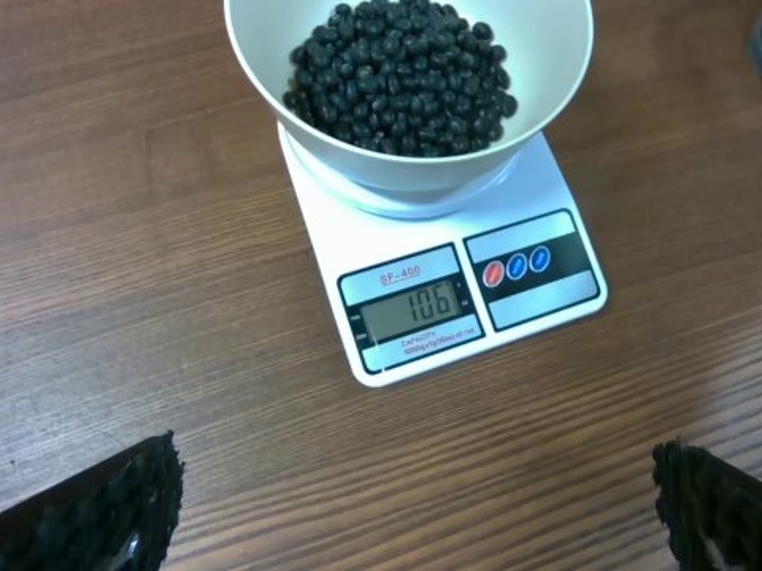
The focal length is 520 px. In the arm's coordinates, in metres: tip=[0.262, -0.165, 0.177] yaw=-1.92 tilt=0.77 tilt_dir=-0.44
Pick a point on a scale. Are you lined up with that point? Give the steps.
Scale: pixel (459, 268)
Spot straight below the gripper: (397, 457)
Gap right in the picture ≈ 0.031 m
Gap up in the picture ≈ 0.101 m
Picture right, in the arm's axes = (cos(yaw), sin(yaw)) = (cos(-1.92), sin(-1.92)) = (-0.342, -0.940)
Picture up, in the arm's axes = (-sin(yaw), cos(yaw)) = (0.940, -0.342)
Move = gap right × picture right + gap up × picture up = 0.031 × (-0.342, -0.940) + 0.101 × (0.940, -0.342) = (0.084, -0.064) m
Goal = tip + move = (0.262, -0.165) + (0.084, -0.064) = (0.346, -0.229) m
Distance to move = √(0.084² + (-0.064)²) = 0.106 m
Lined up (within 0.02 m)? 0.106 ≥ 0.02, so no
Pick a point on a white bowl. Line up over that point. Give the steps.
White bowl: pixel (542, 26)
Spot straight below the gripper: (397, 457)
Gap right in the picture ≈ 0.070 m
Gap up in the picture ≈ 0.222 m
Picture right, in the arm's axes = (cos(yaw), sin(yaw)) = (cos(-1.92), sin(-1.92)) = (-0.342, -0.940)
Picture up, in the arm's axes = (-sin(yaw), cos(yaw)) = (0.940, -0.342)
Move = gap right × picture right + gap up × picture up = 0.070 × (-0.342, -0.940) + 0.222 × (0.940, -0.342) = (0.185, -0.142) m
Goal = tip + move = (0.262, -0.165) + (0.185, -0.142) = (0.447, -0.307) m
Distance to move = √(0.185² + (-0.142)²) = 0.233 m
Lined up to begin with (within 0.02 m)? 0.233 ≥ 0.02, so no
